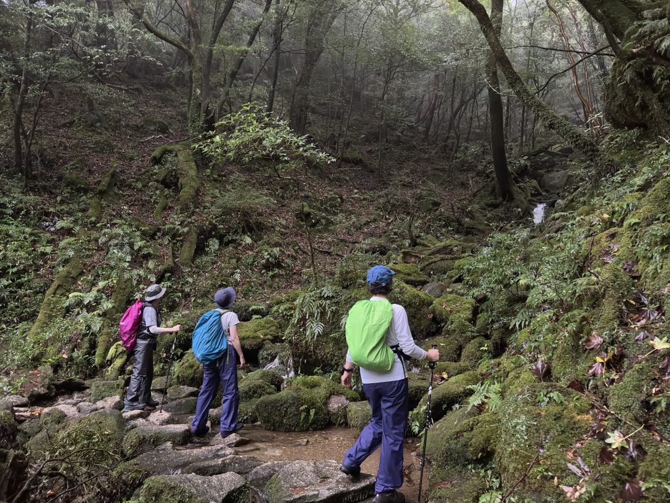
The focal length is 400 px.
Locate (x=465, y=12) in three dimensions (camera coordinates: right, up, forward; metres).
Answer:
(8.81, 16.10, 26.88)

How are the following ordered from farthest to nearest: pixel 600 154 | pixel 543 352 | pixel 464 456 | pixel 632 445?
pixel 600 154 > pixel 543 352 > pixel 464 456 > pixel 632 445

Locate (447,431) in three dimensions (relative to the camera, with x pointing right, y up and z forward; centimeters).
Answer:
(121, -194, 428)

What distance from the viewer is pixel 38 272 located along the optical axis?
1106 centimetres

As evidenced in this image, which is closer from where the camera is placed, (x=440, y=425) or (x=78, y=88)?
(x=440, y=425)

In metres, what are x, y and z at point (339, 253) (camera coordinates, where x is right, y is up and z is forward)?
(0.15, -0.06, 14.45)

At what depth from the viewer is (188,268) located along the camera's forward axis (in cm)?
1245

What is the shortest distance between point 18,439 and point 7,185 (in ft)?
39.3

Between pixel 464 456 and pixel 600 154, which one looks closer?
pixel 464 456

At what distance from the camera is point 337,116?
29.4 m

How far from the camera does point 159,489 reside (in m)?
3.25

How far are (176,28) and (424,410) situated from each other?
31.8 m

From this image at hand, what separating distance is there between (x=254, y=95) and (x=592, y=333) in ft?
76.6

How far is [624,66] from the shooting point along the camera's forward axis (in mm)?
8164

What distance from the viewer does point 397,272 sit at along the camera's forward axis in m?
10.9

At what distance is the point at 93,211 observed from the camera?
1309cm

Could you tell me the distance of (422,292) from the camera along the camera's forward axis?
28.9ft

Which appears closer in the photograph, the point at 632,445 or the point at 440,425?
the point at 632,445

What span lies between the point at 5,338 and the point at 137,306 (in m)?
5.54

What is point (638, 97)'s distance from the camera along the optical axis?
26.3 feet

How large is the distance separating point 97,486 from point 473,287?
7.48 metres

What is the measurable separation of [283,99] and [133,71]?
34.0 feet

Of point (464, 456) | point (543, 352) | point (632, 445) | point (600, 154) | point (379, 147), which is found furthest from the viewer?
point (379, 147)
